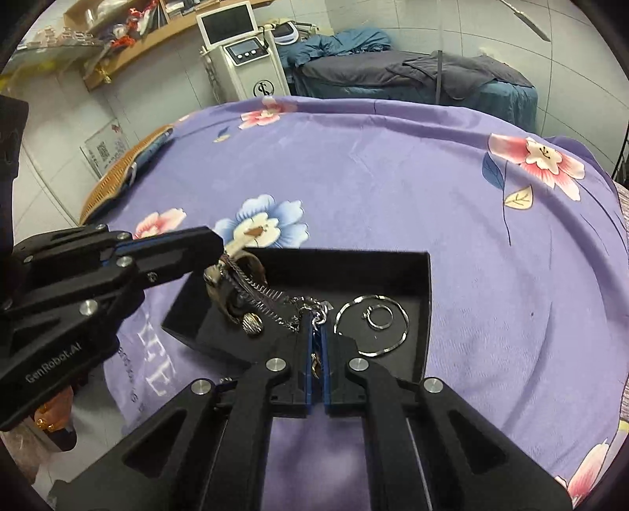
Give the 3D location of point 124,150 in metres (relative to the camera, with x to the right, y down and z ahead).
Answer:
(-1.377, -0.759, 1.234)

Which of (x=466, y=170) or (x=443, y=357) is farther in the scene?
(x=466, y=170)

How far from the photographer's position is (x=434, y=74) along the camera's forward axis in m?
0.536

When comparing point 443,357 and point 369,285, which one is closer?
point 443,357

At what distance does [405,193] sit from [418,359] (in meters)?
0.182

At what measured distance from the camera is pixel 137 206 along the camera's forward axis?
417 mm

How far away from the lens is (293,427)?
13.2cm

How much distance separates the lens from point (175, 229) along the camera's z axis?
0.324 m

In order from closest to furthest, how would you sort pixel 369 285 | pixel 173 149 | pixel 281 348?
1. pixel 281 348
2. pixel 369 285
3. pixel 173 149

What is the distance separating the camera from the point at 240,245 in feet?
0.606

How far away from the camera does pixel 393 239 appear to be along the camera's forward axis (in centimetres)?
21.8

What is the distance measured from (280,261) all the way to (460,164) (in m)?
0.254

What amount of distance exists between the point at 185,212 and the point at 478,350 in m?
0.411

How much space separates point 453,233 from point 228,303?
0.697ft

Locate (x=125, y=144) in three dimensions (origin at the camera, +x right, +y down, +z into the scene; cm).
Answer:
(-140.6, -82.3, 125.7)

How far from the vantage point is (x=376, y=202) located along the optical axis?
0.256 m

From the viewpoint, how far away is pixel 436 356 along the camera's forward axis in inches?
5.40

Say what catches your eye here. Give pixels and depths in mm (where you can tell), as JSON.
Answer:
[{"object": "purple floral sheet", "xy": [393, 189], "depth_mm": 263}, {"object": "silver chain", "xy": [271, 301]}]
